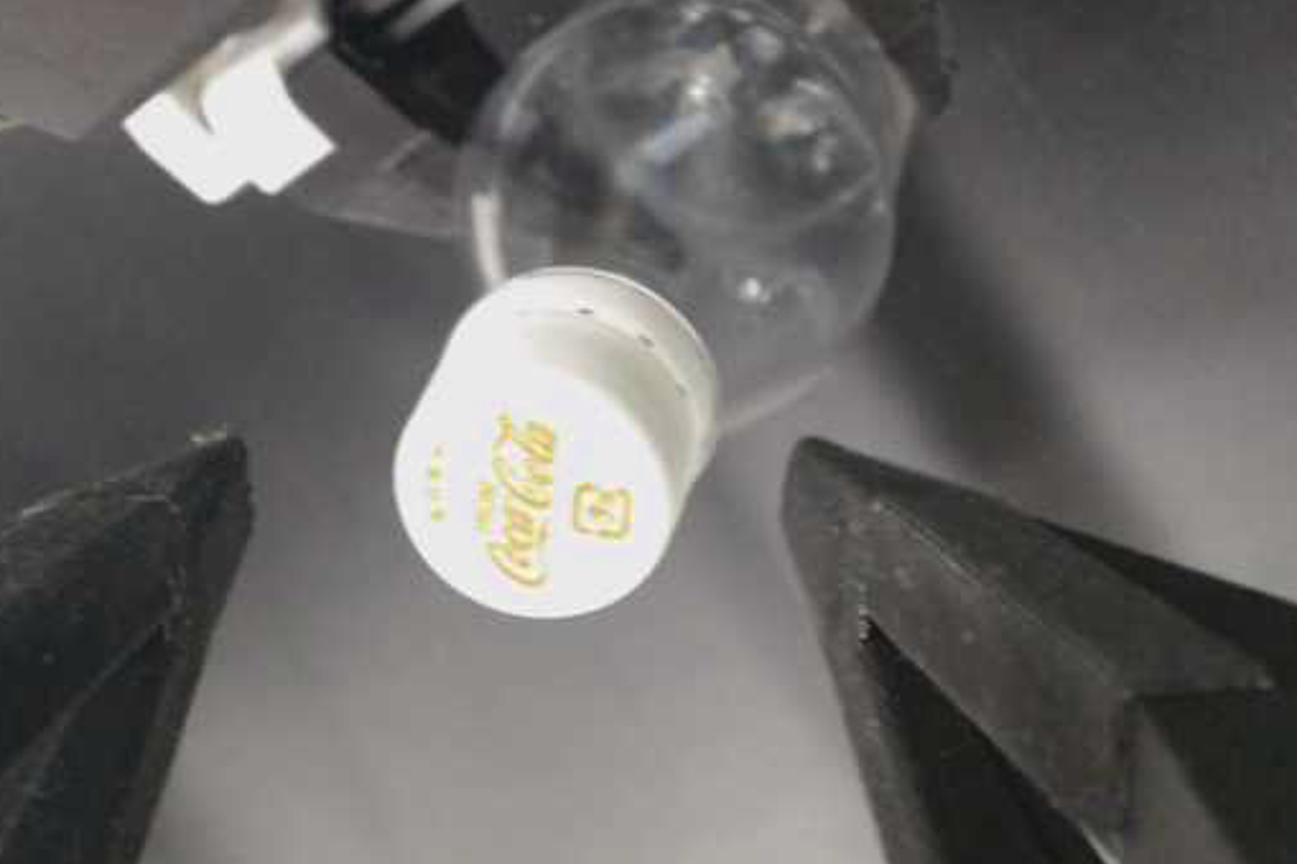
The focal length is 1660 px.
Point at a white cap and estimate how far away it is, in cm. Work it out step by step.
Position in the image: (554, 444)
Edge pixels: (479, 604), (636, 282)
Apparent size = sqrt((636 - 479)^2 + (604 - 282)^2) = 358 px
Real size ≈ 4.1 cm
Depth = focal length * real size / apparent size = 1660 * 4.1 / 358 = 19.0 cm
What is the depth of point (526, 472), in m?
0.176
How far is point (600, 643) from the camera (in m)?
0.435
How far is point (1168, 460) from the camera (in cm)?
37.4
